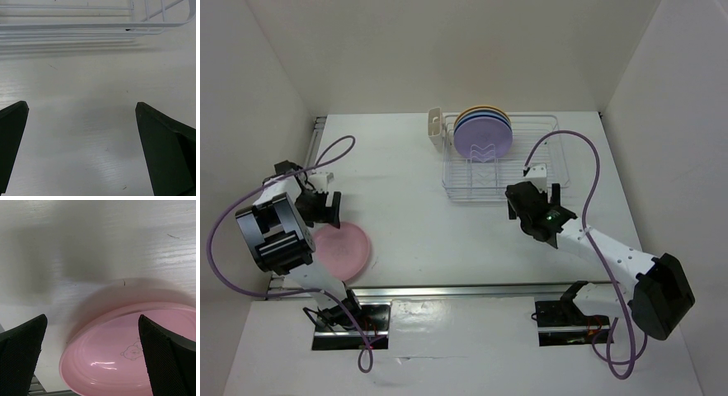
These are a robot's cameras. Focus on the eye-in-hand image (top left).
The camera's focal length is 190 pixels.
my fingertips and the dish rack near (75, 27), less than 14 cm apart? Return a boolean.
true
